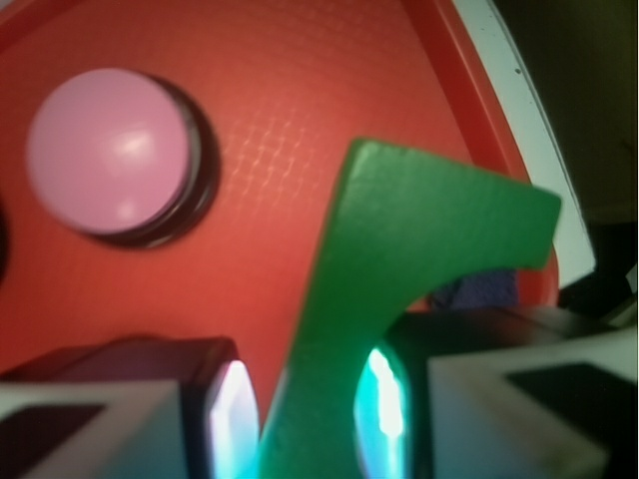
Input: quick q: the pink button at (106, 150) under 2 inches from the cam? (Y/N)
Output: N.
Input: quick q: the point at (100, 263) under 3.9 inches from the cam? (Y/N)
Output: N.
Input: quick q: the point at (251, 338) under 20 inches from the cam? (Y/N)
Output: Y.
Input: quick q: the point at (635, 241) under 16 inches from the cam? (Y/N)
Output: Y.
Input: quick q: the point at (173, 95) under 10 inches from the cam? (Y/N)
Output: Y.
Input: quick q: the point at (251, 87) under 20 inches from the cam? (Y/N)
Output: Y.
